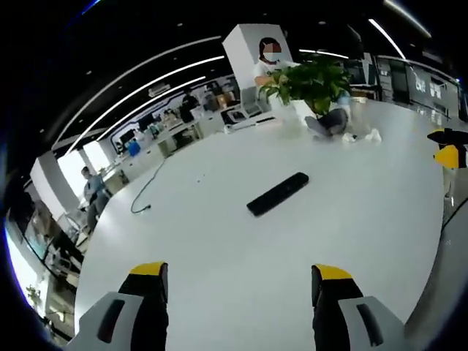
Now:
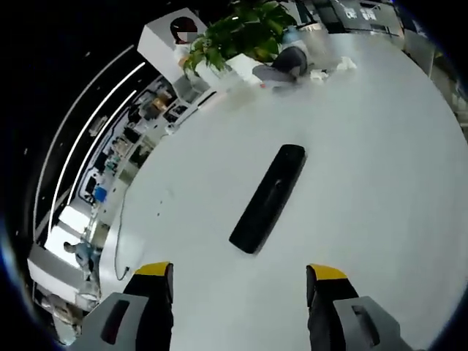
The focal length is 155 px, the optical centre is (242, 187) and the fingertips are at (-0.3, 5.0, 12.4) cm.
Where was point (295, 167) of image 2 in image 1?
[299, 185]
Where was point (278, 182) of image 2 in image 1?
[287, 189]
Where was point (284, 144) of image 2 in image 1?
[299, 171]
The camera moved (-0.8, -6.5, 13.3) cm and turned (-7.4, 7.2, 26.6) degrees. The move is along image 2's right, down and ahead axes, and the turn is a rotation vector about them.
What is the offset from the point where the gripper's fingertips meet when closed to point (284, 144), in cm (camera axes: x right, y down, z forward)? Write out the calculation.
Same point in image 1: (299, 171)
Lens distortion: too large to triangulate
Depth by eye ≈ 22.8 cm
Right of the camera ≈ 6.5 cm
Down from the camera ≈ -6.7 cm
From the fingertips = (right, down, depth) - fingertips = (6.5, -6.7, 22.8) - (-0.3, 5.0, 12.4) = (6.8, -11.7, 10.4) cm
If I closed now, would that point be between the fingertips? no
